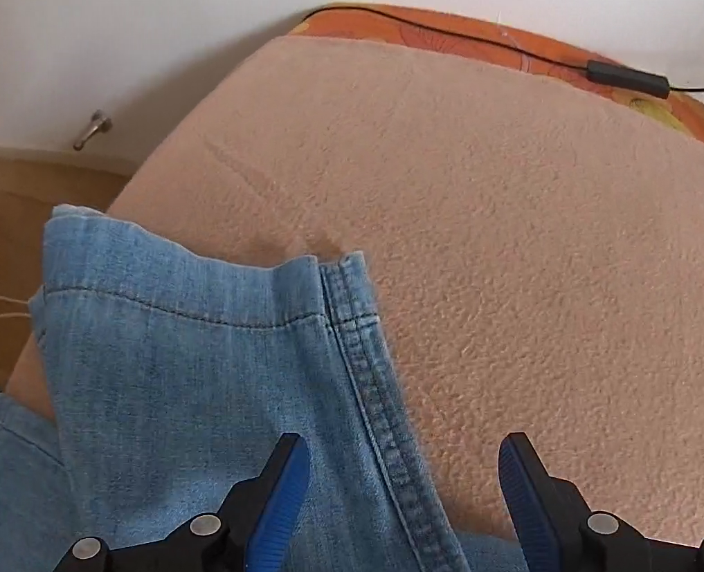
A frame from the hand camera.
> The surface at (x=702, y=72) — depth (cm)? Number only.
24.8
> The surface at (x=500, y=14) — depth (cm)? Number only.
30.9
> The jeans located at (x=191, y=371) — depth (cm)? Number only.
15.7
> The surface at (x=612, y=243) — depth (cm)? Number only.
18.8
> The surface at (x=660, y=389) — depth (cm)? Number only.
14.5
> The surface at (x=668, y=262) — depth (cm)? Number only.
18.3
